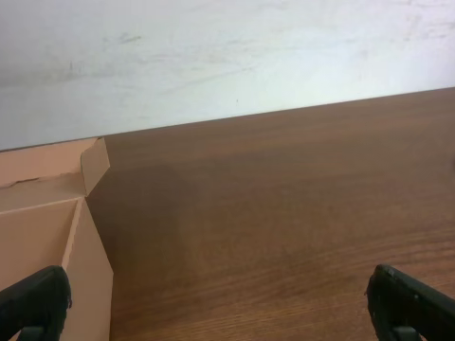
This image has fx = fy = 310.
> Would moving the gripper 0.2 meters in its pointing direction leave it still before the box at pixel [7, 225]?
nope
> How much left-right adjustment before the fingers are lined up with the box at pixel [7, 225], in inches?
left 7.1
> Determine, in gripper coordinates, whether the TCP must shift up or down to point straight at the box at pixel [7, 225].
down
